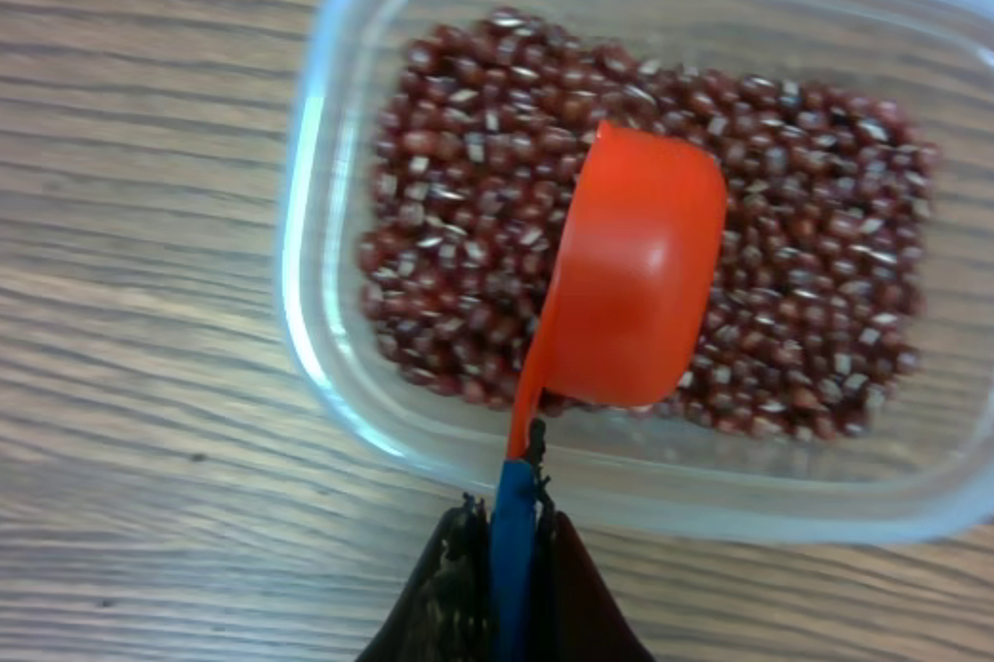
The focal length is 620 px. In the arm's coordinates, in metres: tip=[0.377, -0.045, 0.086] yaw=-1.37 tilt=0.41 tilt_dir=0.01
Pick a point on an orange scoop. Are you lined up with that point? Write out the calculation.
Orange scoop: pixel (621, 317)
Where the gripper would land: (524, 543)
Offset right in the picture ≈ 0.020 m
Offset up in the picture ≈ 0.035 m
Picture right, in the arm's axes = (cos(yaw), sin(yaw)) = (cos(-1.37), sin(-1.37)) = (0.199, -0.980)
Picture up, in the arm's axes = (-sin(yaw), cos(yaw)) = (0.980, 0.199)
Move = offset right · picture right + offset up · picture up = 0.020 · (0.199, -0.980) + 0.035 · (0.980, 0.199) = (0.038, -0.013) m
New position = tip + move = (0.377, -0.045) + (0.038, -0.013) = (0.415, -0.058) m
Length of the move = √(0.038² + (-0.013)²) = 0.040 m
Lined up (within 0.02 m)? 0.040 ≥ 0.02, so no
